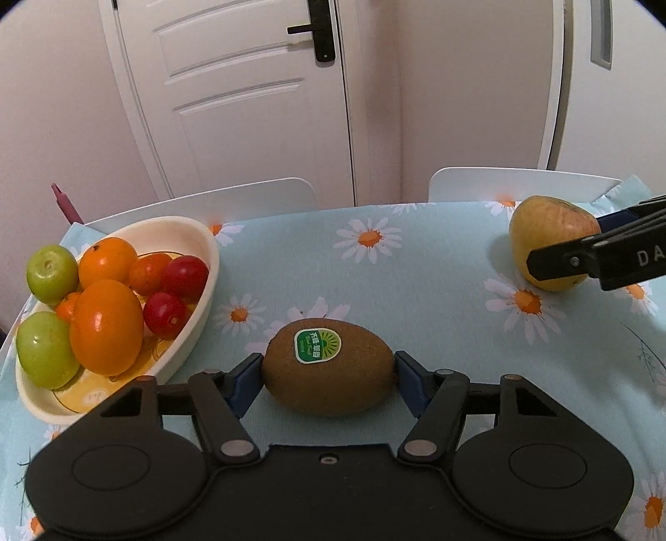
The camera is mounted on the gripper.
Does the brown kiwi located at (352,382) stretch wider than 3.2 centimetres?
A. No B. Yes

B

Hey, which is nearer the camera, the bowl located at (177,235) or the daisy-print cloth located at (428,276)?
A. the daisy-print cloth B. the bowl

A

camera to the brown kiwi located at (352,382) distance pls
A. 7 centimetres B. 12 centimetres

B

